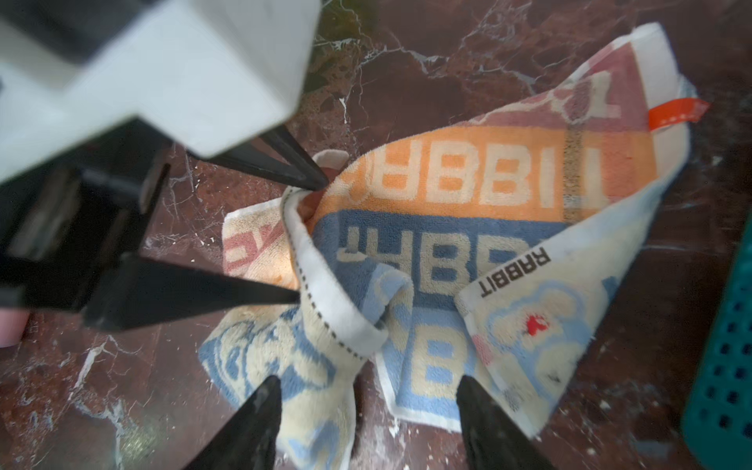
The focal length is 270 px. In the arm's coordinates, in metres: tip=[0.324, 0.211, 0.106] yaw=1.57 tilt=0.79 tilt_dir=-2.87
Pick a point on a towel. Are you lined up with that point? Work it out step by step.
Towel: at (463, 250)
Going straight down, the gripper lands at: (397, 357)
Offset right in the picture ~ 0.048 m
Offset up in the picture ~ 0.066 m
Picture right, in the arm's axes = (cos(yaw), sin(yaw)) = (cos(1.57), sin(1.57)) = (0.001, 1.000)
Picture up, in the arm's axes = (-sin(yaw), cos(yaw)) = (-1.000, 0.001)
Move = offset right * picture right + offset up * picture up = 0.048 * (0.001, 1.000) + 0.066 * (-1.000, 0.001) = (-0.066, 0.048) m
Target = tip + move = (0.324, 0.211) + (-0.066, 0.048) = (0.258, 0.259) m
Distance to move = sqrt((-0.066)**2 + 0.048**2) = 0.082 m
Lined up (within 0.02 m)? 0.082 >= 0.02, so no
